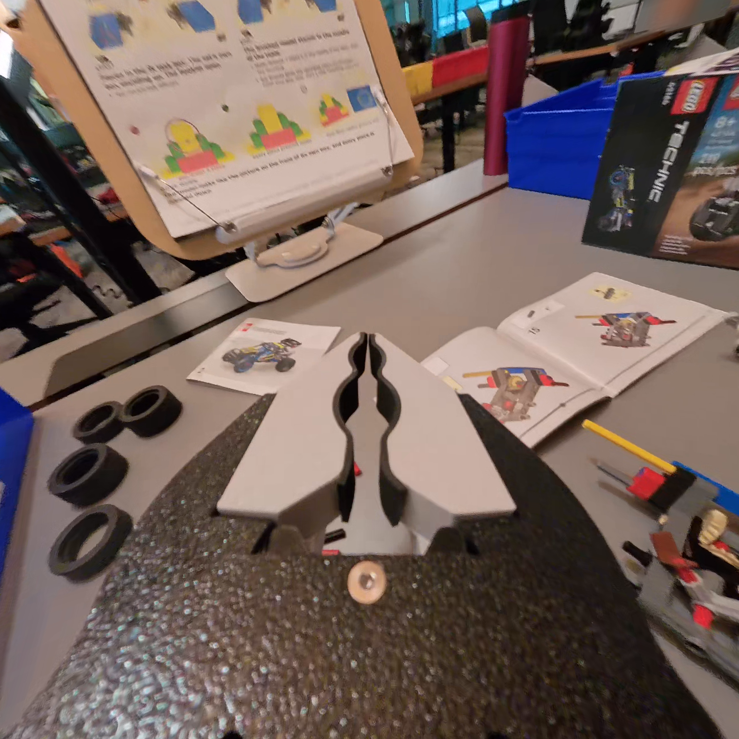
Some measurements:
1. What's the depth to pixel (x=62, y=24)?
26.1 centimeters.
2. Pixel (x=322, y=477) and pixel (x=454, y=96): which one is nearer to the camera?
Pixel (x=322, y=477).
3. Give me the direct distance from pixel (x=454, y=96) to pixel (x=112, y=619).
Straight line: 242.1 centimeters.
